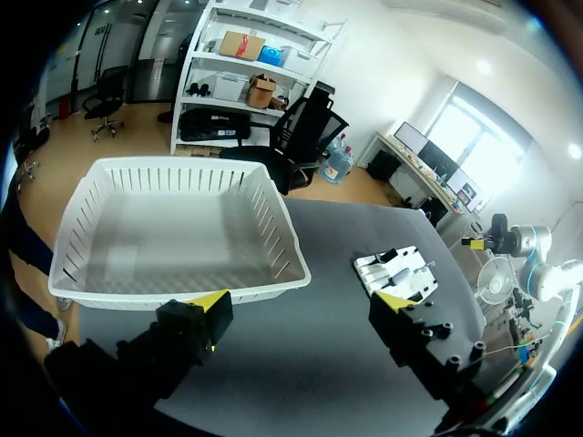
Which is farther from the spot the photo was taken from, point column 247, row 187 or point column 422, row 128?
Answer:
point column 422, row 128
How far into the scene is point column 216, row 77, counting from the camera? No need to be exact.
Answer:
~1.3 m
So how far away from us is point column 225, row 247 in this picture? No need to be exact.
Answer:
~0.3 m
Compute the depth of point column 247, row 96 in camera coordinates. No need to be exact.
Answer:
~1.4 m
